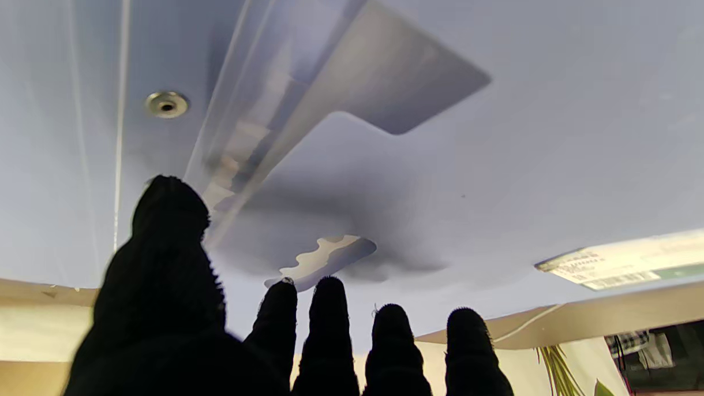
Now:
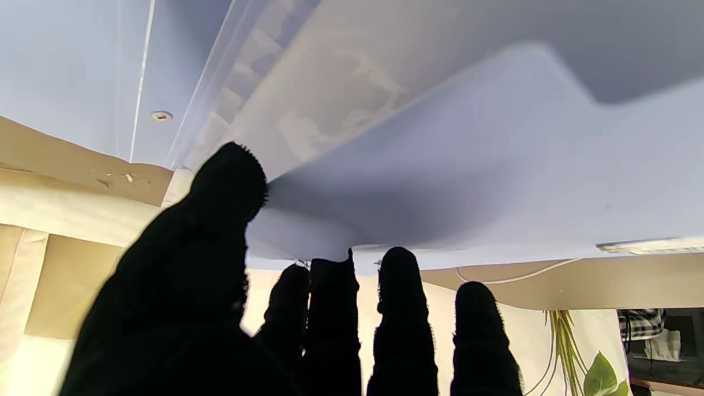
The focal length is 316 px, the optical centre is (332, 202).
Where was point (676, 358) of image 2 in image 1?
[670, 362]
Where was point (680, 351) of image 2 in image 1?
[672, 354]
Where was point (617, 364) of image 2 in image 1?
[617, 389]
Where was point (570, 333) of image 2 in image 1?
[564, 366]
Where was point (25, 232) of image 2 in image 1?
out of view
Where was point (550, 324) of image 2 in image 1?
[544, 361]
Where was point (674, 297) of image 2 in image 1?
[649, 319]
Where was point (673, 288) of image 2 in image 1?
[647, 312]
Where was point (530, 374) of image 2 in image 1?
out of view
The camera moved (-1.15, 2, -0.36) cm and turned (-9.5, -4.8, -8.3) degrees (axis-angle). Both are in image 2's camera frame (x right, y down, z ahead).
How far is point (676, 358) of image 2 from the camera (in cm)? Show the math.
In image 1: (670, 362)
Lens distortion: too large to triangulate
Depth by eye ≈ 217.5 cm
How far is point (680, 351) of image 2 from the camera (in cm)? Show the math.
In image 1: (672, 354)
Lens distortion: too large to triangulate
Depth by eye ≈ 214.2 cm
